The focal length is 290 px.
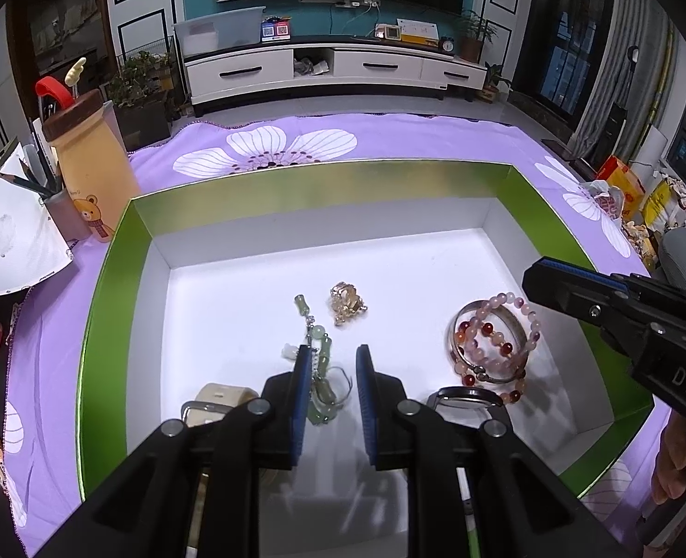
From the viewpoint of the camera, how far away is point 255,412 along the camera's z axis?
7.4 cm

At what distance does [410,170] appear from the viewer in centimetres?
17.2

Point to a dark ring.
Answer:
(467, 397)

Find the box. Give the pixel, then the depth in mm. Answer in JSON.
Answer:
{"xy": [100, 311], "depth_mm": 97}

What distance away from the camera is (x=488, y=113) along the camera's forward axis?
1.711m

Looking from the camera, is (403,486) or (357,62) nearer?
(403,486)

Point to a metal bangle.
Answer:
(460,357)

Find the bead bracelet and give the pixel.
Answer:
[495,344]

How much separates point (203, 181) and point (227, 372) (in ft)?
0.371

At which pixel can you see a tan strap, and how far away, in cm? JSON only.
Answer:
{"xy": [219, 397], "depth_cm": 10.0}

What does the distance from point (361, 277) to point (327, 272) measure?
0.080 feet

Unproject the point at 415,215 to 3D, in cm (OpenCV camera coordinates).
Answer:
(5.5, -4.8, 20.8)

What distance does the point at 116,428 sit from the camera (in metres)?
0.085

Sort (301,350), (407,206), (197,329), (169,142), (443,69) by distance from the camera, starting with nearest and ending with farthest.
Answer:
(301,350), (197,329), (407,206), (169,142), (443,69)

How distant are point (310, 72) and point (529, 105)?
205.0 cm

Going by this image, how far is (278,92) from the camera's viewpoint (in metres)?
1.392

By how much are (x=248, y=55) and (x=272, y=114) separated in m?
0.399

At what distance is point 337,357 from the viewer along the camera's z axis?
0.544 ft

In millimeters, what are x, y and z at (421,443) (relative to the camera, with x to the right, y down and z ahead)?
(21, 43, 64)

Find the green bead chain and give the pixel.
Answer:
(321, 357)

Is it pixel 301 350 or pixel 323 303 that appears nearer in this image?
pixel 301 350

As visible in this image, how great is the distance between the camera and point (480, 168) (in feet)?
0.594

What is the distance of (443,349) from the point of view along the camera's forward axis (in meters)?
0.172
